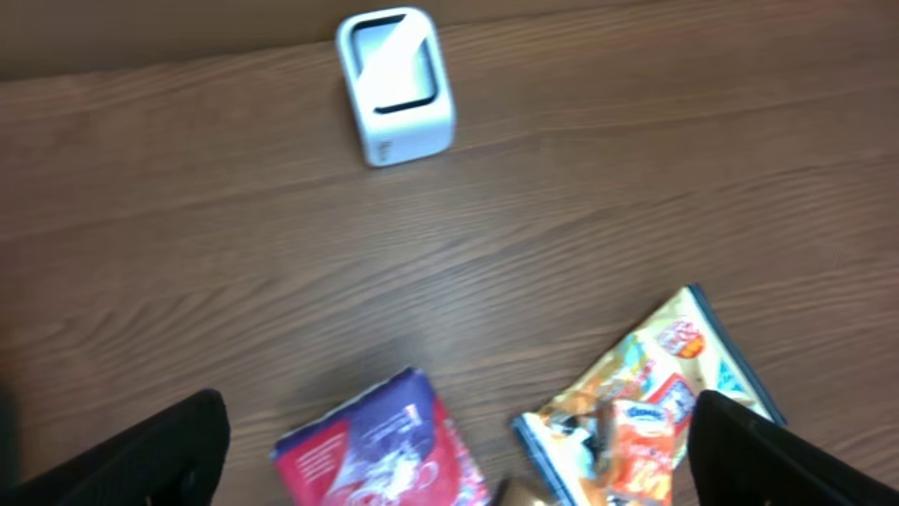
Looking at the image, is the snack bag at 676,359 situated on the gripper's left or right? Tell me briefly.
Horizontally, the snack bag at 676,359 is offset from the gripper to the right.
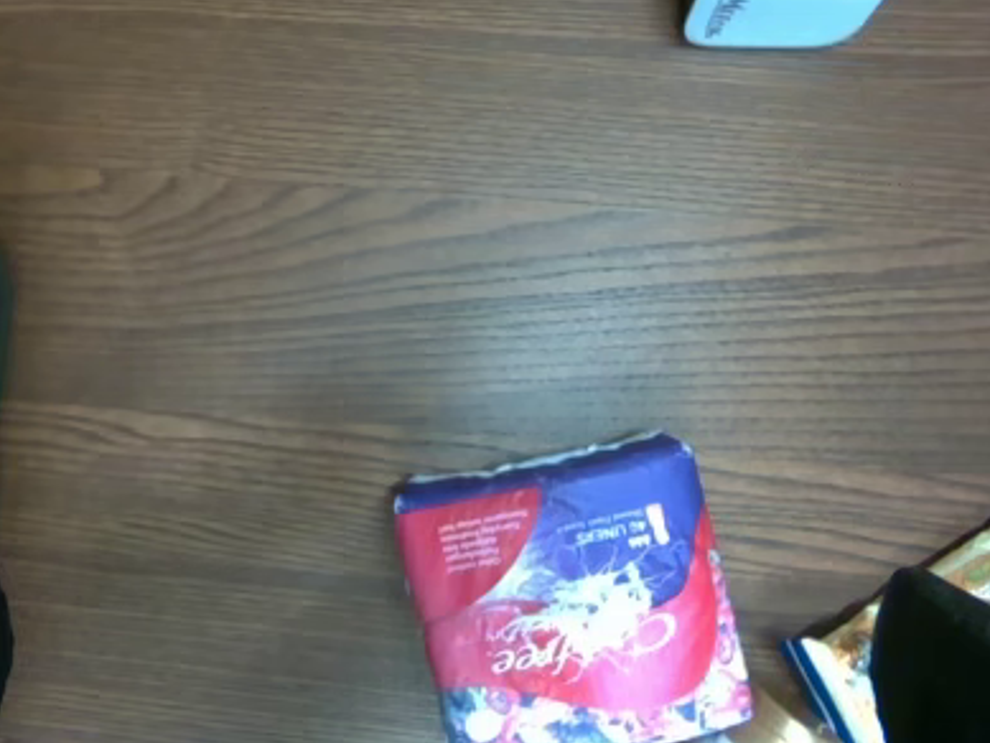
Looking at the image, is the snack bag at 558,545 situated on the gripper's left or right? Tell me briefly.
Horizontally, the snack bag at 558,545 is offset from the gripper to the right.
